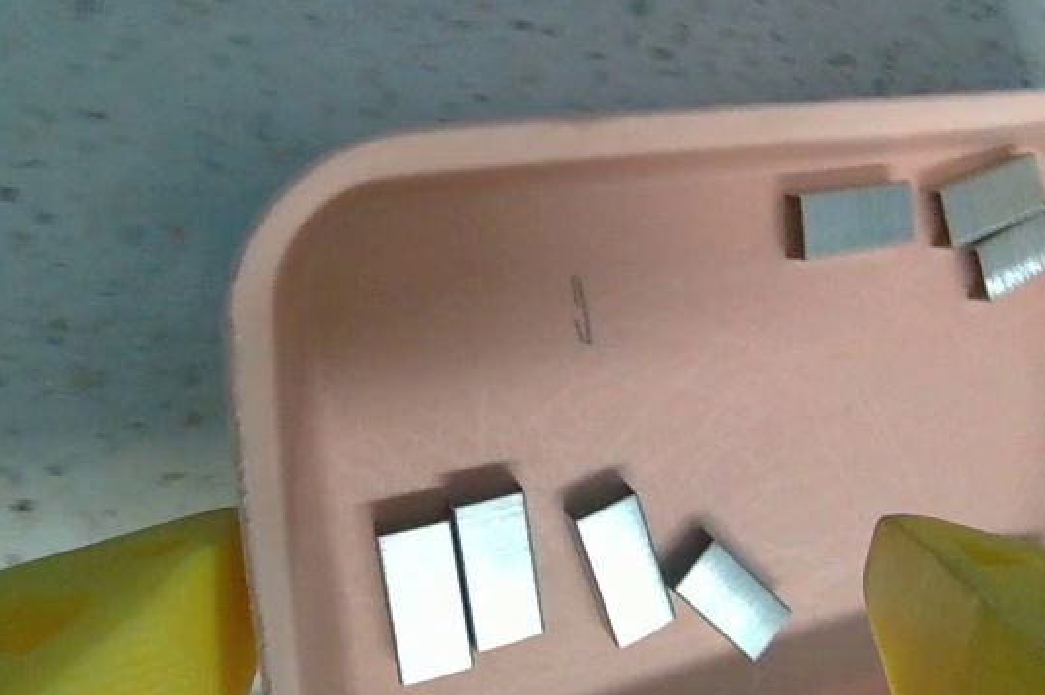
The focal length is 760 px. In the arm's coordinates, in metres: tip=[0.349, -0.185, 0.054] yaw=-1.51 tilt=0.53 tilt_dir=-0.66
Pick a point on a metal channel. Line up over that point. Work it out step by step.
Metal channel: pixel (491, 528)
Spot straight below the gripper: (487, 459)
Error right in the picture ≈ -0.001 m
Error up in the picture ≈ -0.010 m
Picture right, in the arm's axes = (cos(yaw), sin(yaw)) = (cos(-1.51), sin(-1.51)) = (0.061, -0.998)
Picture up, in the arm's axes = (-sin(yaw), cos(yaw)) = (0.998, 0.061)
Move = error right × picture right + error up × picture up = -0.001 × (0.061, -0.998) + (-0.010) × (0.998, 0.061) = (-0.010, 0.000) m
Target = tip + move = (0.349, -0.185) + (-0.010, 0.000) = (0.339, -0.185) m
Distance to move = √((-0.010)² + 0.000²) = 0.010 m
Lined up to begin with (within 0.02 m)? 0.010 < 0.02, so yes
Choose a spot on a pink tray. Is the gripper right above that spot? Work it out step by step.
Pink tray: pixel (782, 401)
Spot straight below the gripper: (487, 459)
Error right in the picture ≈ 0.059 m
Error up in the picture ≈ 0.005 m
Picture right, in the arm's axes = (cos(yaw), sin(yaw)) = (cos(-1.51), sin(-1.51)) = (0.061, -0.998)
Picture up, in the arm's axes = (-sin(yaw), cos(yaw)) = (0.998, 0.061)
Move = error right × picture right + error up × picture up = 0.059 × (0.061, -0.998) + 0.005 × (0.998, 0.061) = (0.009, -0.059) m
Target = tip + move = (0.349, -0.185) + (0.009, -0.059) = (0.358, -0.244) m
Distance to move = √(0.009² + (-0.059)²) = 0.060 m
Lined up (within 0.02 m)? 0.060 ≥ 0.02, so no
